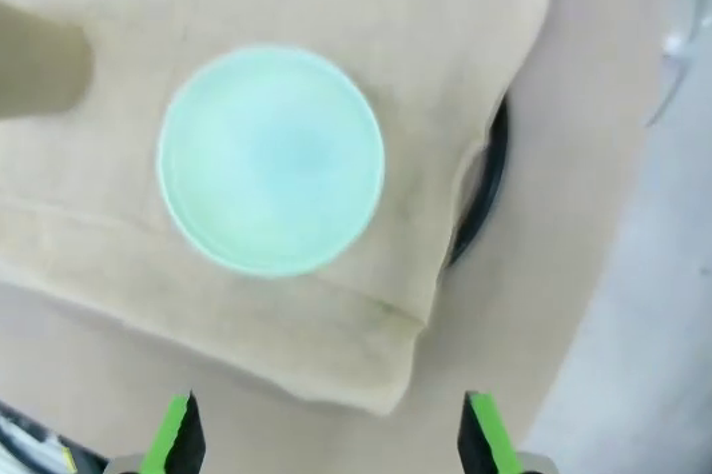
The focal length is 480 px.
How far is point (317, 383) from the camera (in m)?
0.302
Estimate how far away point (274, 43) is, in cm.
26.2
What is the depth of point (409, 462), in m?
0.331
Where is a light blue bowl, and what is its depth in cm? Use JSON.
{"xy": [271, 144], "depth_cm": 23.2}
